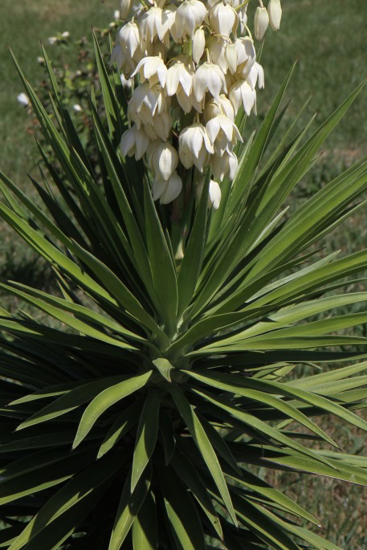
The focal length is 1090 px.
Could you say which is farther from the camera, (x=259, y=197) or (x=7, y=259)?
(x=7, y=259)

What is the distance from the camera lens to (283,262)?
80.6 inches

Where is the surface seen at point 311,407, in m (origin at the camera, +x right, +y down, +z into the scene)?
(0.26, 0.26, 2.21)

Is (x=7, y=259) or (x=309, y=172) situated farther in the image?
(x=309, y=172)

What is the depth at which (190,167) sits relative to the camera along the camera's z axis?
1942 millimetres

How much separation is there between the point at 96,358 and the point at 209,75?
25.7 inches

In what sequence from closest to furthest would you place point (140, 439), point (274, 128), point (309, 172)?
point (140, 439), point (274, 128), point (309, 172)

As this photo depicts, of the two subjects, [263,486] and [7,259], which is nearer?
[263,486]

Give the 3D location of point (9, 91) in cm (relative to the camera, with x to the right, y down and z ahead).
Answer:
(-129, -136, 803)

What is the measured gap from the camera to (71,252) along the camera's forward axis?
1.96 m

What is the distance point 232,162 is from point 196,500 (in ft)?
2.19

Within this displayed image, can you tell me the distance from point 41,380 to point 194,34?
75 centimetres

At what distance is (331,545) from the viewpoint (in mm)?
1963

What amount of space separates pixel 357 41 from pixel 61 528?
826 centimetres

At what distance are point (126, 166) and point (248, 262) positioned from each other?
30cm

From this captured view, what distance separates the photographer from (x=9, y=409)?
80.8 inches

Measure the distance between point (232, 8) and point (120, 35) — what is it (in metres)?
0.20

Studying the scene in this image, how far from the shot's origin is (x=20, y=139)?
687cm

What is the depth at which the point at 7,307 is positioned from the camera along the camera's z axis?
15.5 ft

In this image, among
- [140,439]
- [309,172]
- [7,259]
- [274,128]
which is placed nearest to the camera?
[140,439]

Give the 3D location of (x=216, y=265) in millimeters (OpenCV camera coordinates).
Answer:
(61, -18, 2029)

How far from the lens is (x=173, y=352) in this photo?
1992mm

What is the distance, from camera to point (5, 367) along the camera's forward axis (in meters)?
2.13
